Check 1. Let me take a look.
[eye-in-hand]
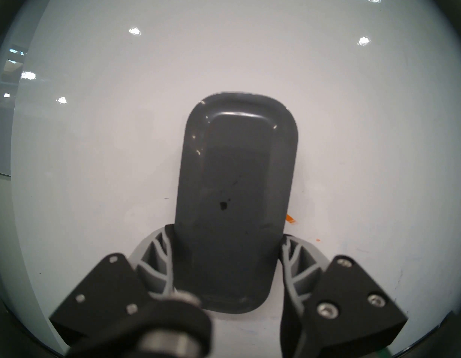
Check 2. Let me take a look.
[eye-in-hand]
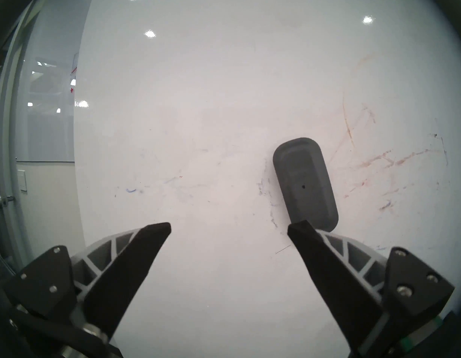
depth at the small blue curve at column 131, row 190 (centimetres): 30.1
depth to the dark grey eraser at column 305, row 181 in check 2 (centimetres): 21.7
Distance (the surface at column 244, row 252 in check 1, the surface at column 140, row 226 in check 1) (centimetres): 7.2
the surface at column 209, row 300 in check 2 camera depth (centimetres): 30.0
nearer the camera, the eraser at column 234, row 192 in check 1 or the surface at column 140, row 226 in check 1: eraser at column 234, row 192 in check 1
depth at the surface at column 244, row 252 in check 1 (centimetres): 9.8
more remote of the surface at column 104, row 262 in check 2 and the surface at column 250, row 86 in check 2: surface at column 250, row 86 in check 2
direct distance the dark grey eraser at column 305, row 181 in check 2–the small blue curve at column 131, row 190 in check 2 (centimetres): 27.4
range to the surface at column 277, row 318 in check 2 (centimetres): 27.8
